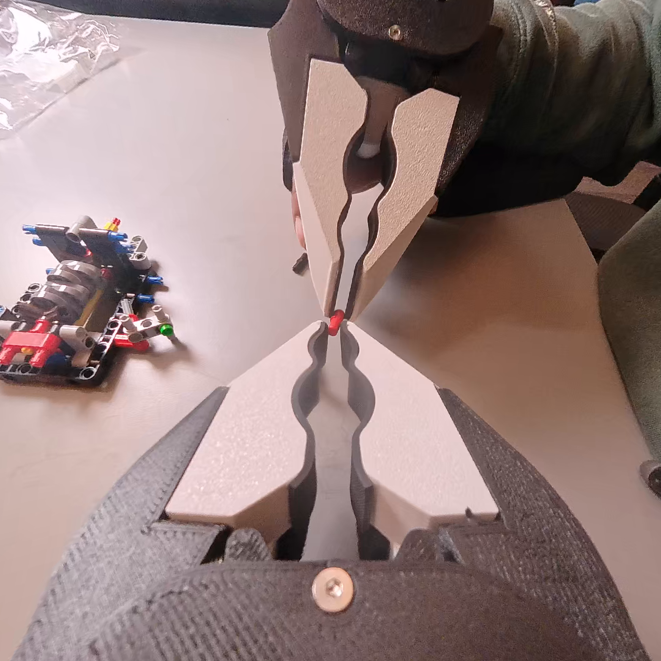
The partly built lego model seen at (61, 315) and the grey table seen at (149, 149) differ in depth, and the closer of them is the partly built lego model.
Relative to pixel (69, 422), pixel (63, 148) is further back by 14cm.
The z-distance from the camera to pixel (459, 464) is 7cm.
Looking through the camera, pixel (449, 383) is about 19cm away.
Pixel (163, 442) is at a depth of 8cm.
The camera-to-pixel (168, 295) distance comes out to 22cm.
